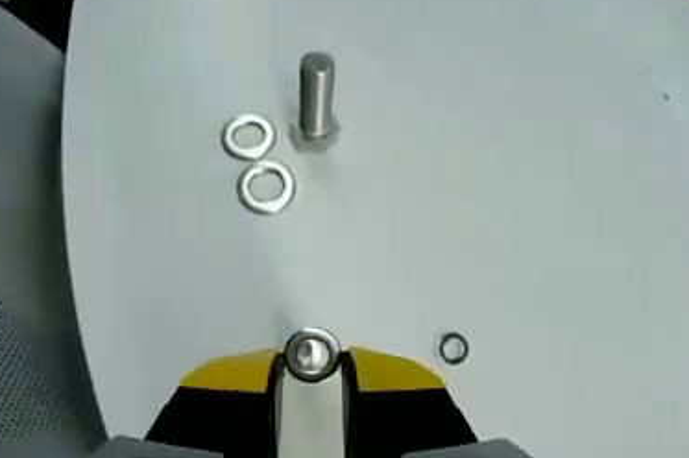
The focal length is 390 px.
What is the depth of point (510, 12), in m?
0.345
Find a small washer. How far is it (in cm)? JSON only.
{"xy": [253, 152], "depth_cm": 25.3}
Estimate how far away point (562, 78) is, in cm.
29.7
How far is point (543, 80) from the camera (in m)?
0.293
